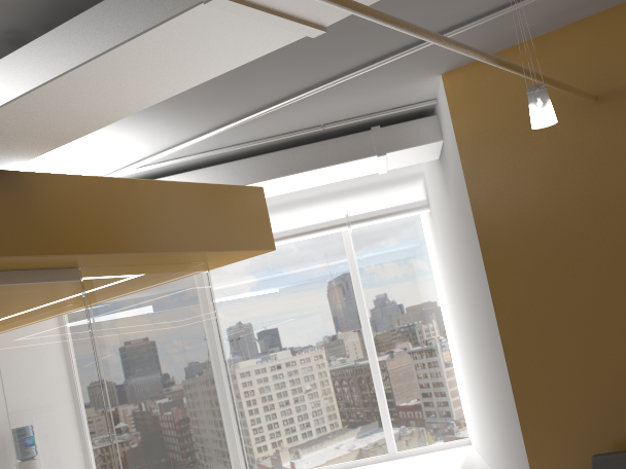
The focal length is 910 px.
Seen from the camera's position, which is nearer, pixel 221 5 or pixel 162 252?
pixel 221 5

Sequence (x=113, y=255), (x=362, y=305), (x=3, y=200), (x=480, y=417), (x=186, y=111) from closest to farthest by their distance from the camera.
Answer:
(x=3, y=200), (x=113, y=255), (x=186, y=111), (x=480, y=417), (x=362, y=305)

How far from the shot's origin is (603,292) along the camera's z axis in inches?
318

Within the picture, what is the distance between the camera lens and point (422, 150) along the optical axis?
10.4 metres

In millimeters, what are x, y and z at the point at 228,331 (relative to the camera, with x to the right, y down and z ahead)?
(-1589, 1819, 16970)

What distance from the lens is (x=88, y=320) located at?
26.5 feet

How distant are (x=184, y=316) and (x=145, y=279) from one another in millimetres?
597

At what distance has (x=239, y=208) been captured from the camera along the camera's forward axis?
943cm

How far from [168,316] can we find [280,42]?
390cm

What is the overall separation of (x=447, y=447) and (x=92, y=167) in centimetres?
941

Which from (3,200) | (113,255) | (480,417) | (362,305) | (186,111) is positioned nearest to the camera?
(3,200)

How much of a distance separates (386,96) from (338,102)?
520 mm

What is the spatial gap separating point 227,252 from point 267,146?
1677 millimetres

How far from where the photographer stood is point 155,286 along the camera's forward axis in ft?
29.1

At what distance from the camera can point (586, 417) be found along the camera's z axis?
321 inches

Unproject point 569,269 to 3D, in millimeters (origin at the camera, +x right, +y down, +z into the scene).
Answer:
(2312, 322, 8246)

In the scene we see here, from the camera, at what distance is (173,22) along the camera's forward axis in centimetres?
510

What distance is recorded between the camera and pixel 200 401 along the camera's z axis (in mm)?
8944

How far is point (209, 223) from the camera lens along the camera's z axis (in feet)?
29.5

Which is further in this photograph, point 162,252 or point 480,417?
point 480,417

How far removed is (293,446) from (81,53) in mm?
12258

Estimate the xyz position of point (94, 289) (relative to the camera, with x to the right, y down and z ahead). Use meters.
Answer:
(-1.98, 0.50, 8.21)

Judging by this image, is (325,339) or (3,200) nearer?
(3,200)
